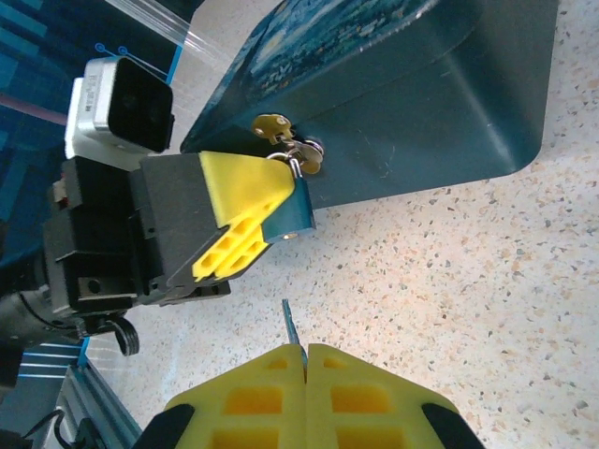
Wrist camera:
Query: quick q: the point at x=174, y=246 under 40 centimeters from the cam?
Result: Yep.
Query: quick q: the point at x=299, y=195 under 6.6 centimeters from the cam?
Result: Nope.
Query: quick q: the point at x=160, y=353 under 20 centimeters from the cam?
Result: Nope.
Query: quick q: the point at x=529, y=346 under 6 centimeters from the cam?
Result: Nope.
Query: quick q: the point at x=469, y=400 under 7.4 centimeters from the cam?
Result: Nope.
